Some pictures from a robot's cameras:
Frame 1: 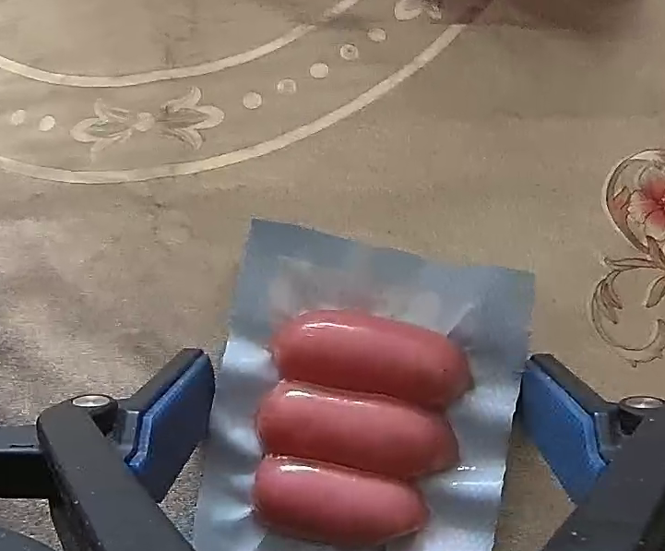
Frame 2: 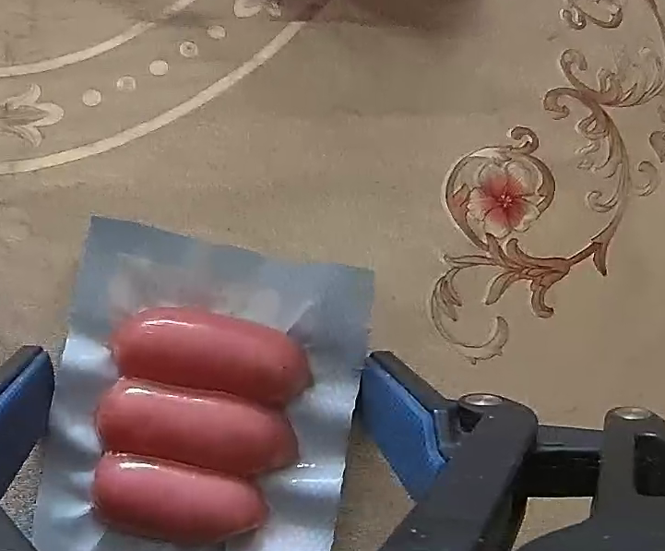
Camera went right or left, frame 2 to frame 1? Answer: left
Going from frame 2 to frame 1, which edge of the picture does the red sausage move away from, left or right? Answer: left
